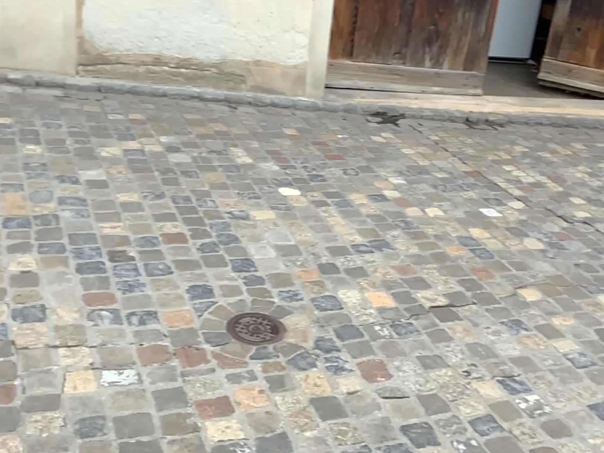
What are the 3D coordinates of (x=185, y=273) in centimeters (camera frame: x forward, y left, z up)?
(283, 41, -16)

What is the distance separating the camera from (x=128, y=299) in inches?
103

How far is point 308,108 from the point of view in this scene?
4.81m

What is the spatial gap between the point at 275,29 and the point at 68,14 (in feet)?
3.82

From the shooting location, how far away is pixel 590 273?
3.20 metres

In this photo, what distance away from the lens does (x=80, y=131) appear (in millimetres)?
3937

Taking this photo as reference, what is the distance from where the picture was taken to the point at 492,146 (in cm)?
473

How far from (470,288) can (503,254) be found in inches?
15.5

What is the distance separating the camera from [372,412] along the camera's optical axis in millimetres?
2231

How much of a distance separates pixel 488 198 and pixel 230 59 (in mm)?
1854

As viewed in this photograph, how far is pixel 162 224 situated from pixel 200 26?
1.92 meters

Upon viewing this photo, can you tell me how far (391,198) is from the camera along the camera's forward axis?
12.2ft

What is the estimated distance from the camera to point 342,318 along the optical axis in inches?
105

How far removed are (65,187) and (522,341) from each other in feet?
6.31

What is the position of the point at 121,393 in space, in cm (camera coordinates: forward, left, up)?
(219, 48, -45)

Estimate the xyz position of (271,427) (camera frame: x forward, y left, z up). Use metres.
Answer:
(2.13, 0.08, -0.53)

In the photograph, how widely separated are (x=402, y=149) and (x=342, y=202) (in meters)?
0.94

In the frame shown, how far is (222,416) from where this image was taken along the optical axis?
7.05 ft
